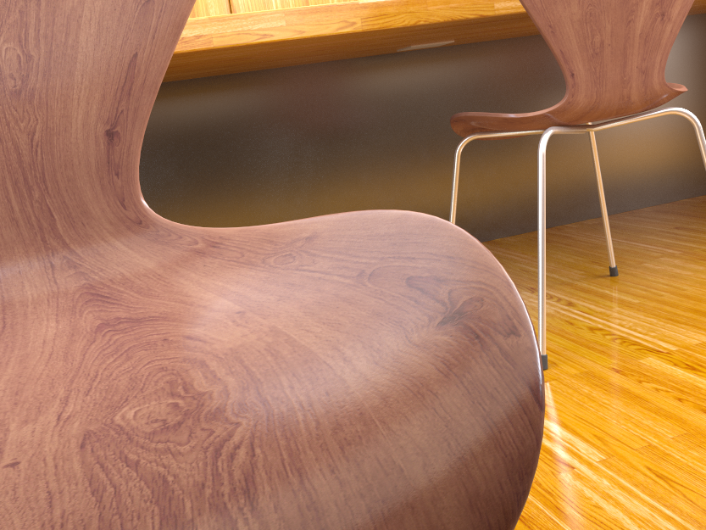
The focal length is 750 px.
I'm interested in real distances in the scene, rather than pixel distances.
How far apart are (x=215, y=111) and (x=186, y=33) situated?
745 mm

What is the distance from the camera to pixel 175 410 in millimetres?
224

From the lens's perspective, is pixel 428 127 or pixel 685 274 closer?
pixel 685 274

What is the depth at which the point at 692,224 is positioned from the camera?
6.60ft

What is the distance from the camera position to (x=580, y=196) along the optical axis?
2.24 metres

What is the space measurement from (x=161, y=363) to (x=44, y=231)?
0.50ft

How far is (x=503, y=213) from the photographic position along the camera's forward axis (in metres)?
2.17

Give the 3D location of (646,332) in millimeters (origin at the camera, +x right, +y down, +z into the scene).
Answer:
(495, 114, 1274)

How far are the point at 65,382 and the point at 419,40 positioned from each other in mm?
1472

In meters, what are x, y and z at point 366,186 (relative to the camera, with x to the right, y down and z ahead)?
(0.04, -0.21, 2.03)

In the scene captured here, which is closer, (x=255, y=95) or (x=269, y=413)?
(x=269, y=413)

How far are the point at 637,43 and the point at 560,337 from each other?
19.7 inches

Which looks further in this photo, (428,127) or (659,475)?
(428,127)

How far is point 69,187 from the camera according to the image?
0.39m

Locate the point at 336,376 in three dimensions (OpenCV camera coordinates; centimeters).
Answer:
(0, 3, 21)

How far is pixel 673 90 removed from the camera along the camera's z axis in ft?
4.03

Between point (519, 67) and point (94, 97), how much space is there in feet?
6.17

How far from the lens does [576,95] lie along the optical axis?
1.17 meters

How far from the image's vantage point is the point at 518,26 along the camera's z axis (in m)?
1.64

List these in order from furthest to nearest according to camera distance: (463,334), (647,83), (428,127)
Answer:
(428,127)
(647,83)
(463,334)

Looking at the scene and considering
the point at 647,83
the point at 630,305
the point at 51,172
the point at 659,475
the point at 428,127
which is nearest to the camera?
the point at 51,172

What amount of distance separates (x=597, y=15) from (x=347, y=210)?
100cm

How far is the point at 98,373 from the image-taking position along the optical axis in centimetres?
28
